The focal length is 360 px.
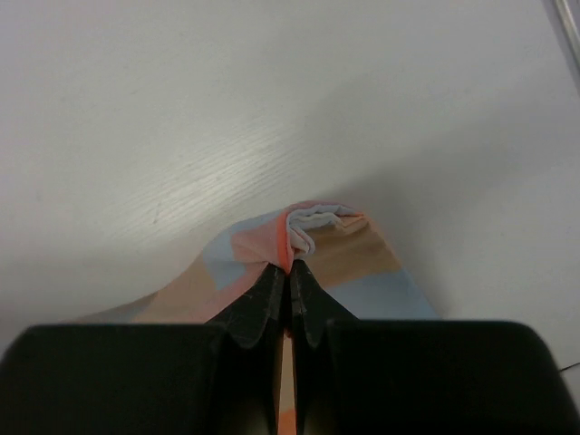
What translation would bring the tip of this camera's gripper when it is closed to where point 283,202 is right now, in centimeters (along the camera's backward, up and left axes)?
(-18.7, 3.4, 0.4)

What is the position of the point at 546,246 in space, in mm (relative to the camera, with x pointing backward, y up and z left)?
(-319, -28, -235)

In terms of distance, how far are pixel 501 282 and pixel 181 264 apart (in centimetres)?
30.2

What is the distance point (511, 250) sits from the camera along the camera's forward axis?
32.2 centimetres

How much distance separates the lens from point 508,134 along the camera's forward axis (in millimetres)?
313

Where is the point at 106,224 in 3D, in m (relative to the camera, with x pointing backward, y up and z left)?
(-0.352, -0.008, 0.179)

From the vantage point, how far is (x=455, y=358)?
31mm

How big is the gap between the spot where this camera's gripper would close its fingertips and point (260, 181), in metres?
0.196

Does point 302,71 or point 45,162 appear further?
point 45,162

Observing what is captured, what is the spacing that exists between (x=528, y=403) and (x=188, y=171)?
33.7cm

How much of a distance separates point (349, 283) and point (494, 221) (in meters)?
0.144

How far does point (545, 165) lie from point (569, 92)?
0.214 ft

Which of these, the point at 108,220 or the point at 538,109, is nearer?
the point at 538,109

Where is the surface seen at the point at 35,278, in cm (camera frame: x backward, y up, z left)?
(-36.4, -6.4, 25.9)

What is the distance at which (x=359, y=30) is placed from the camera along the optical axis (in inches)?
12.43

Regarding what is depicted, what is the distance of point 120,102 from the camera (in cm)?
34.1

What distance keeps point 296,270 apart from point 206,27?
290 millimetres

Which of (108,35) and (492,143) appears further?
(108,35)

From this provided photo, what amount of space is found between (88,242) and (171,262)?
88mm

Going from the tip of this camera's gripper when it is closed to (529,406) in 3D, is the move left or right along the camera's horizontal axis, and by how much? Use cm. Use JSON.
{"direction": "right", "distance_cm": 2.0}

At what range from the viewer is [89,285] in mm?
359

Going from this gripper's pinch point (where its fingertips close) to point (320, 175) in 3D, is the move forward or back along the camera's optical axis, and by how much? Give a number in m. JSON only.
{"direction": "forward", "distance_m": 0.182}

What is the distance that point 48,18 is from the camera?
339mm

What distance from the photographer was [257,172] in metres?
0.335

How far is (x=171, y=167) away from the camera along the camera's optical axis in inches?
13.46
